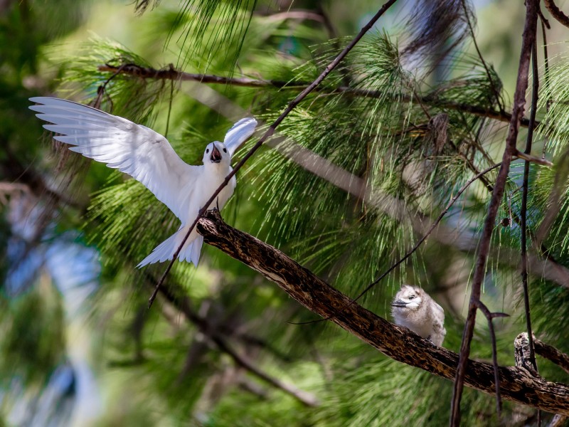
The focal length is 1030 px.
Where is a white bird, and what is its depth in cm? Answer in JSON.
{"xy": [149, 163], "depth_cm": 137.8}
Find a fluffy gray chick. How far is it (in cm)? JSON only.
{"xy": [419, 314], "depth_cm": 144.6}
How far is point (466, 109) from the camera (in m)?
1.482
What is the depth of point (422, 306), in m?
1.443
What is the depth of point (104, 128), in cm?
132.7
